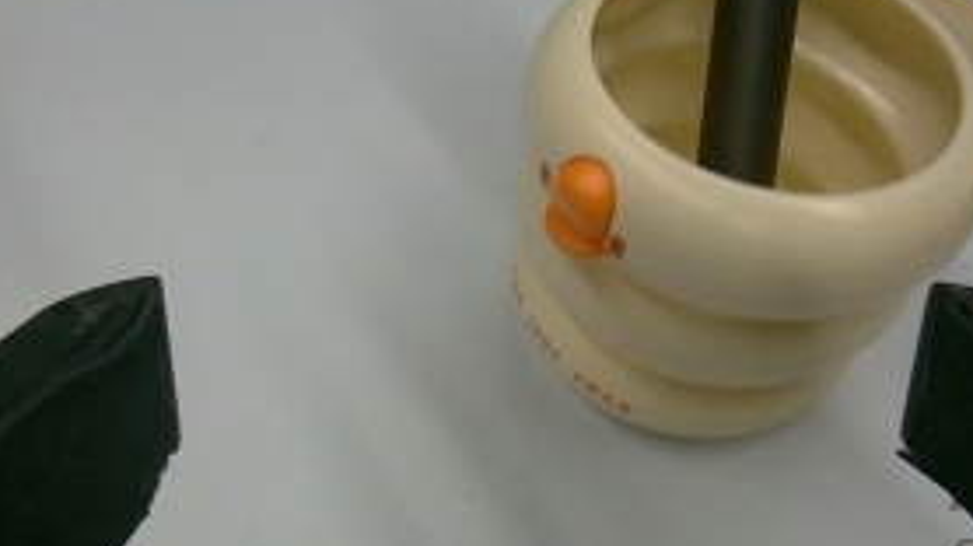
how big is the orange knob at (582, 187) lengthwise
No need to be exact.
2 centimetres

